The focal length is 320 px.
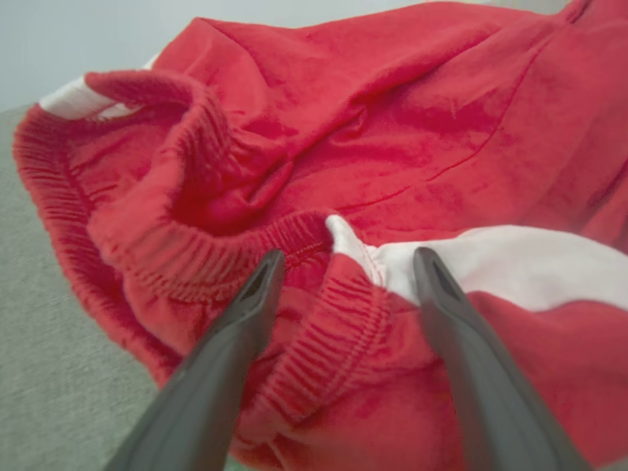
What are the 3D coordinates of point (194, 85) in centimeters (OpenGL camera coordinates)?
(-3.9, 5.0, -11.0)

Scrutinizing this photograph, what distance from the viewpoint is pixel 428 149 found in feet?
0.450

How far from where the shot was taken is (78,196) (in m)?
0.121

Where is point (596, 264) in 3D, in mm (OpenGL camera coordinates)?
(86, -9, -86)

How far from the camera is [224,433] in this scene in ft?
0.221

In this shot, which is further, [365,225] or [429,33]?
[429,33]

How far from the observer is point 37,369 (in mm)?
111

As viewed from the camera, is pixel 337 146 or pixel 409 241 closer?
pixel 409 241

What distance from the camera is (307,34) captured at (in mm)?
174

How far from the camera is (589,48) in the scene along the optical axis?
110 millimetres

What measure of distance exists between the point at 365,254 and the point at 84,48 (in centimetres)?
45.6

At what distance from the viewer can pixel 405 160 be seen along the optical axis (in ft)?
0.450

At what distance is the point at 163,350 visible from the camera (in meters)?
0.095

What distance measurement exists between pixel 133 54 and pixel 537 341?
49.5cm

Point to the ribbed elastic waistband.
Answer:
(319, 339)

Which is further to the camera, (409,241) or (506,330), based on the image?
(409,241)

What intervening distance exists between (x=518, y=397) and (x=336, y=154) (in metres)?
0.112

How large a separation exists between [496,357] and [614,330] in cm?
4.0
